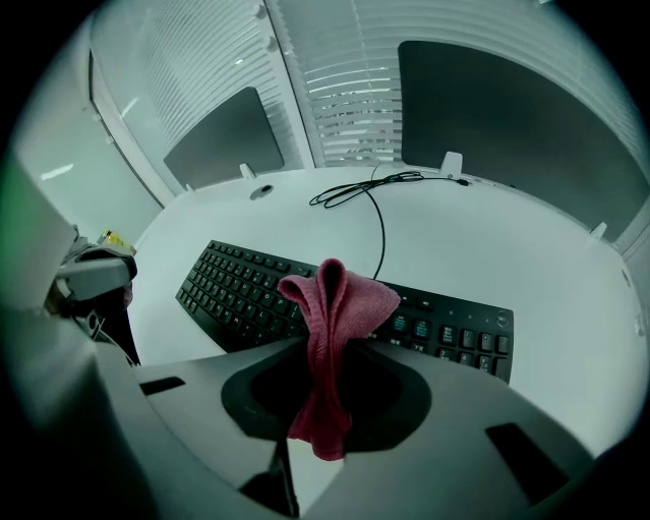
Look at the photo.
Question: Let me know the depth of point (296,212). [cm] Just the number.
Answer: 27.7

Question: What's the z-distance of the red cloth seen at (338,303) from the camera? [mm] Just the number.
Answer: 93

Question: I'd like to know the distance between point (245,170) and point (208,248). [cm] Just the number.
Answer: 33.9

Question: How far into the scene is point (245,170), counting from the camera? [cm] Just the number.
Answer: 43.8

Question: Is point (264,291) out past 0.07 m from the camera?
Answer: yes

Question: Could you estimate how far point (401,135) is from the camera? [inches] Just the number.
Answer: 9.9

